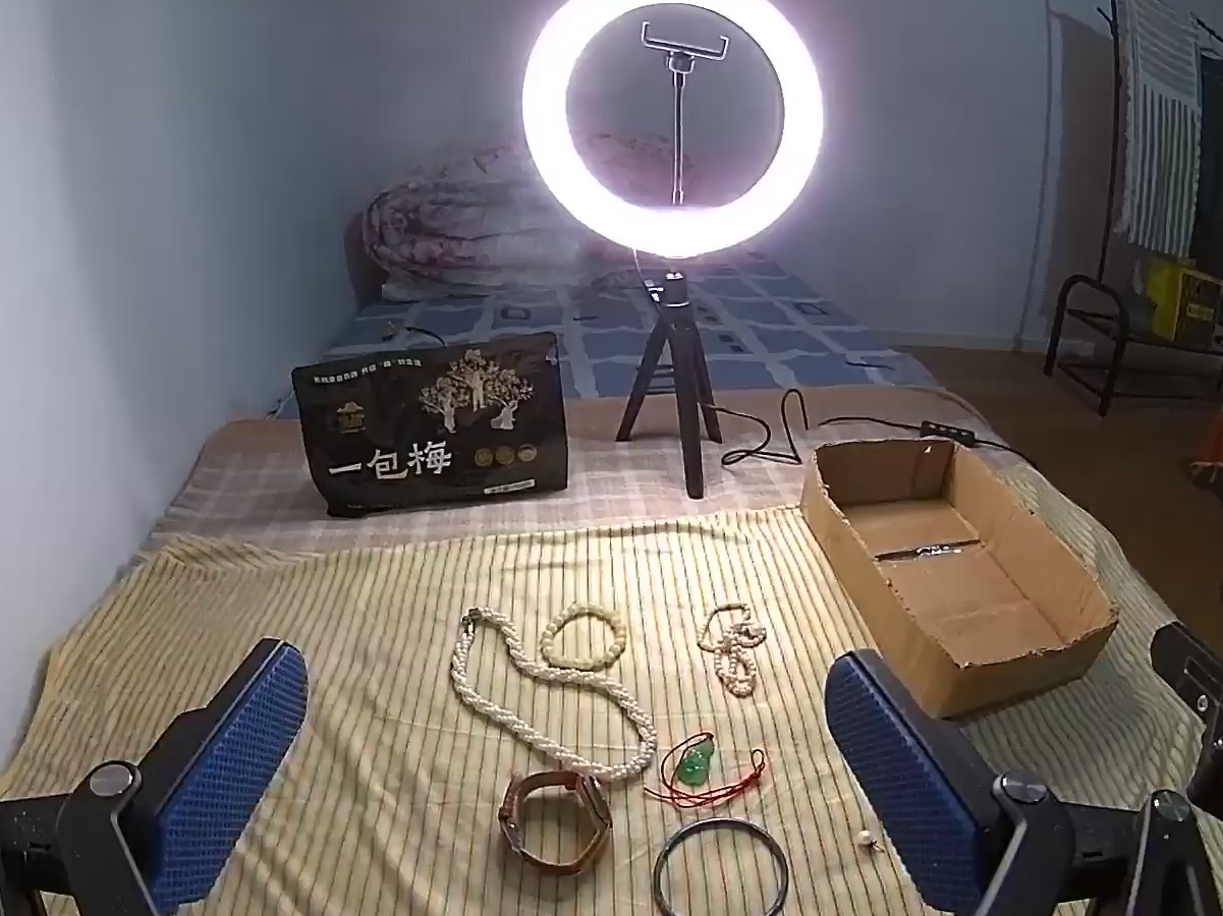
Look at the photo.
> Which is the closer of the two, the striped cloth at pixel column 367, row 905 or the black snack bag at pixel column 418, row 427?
That's the striped cloth.
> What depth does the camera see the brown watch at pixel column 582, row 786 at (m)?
It's about 0.297 meters away.
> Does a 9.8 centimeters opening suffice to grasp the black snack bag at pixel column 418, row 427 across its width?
no
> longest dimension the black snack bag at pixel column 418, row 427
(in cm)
About 23.2 centimeters.
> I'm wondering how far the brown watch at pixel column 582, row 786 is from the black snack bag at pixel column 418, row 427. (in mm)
That's roughly 341 millimeters.
